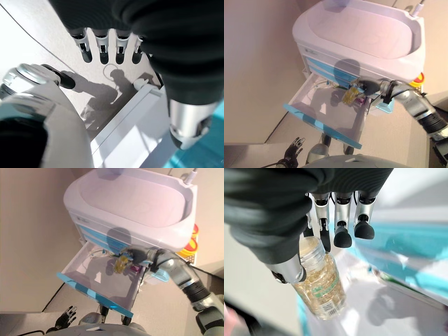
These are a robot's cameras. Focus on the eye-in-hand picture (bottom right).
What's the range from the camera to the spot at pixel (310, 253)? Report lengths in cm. Approx. 11.1 cm
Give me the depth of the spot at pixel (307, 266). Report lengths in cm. Approx. 11.2 cm
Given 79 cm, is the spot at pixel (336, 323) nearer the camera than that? Yes
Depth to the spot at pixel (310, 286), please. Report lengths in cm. Approx. 11.8 cm
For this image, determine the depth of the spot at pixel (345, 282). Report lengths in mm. Approx. 511 mm
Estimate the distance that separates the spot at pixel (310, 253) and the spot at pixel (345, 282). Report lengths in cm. Approx. 42.9 cm
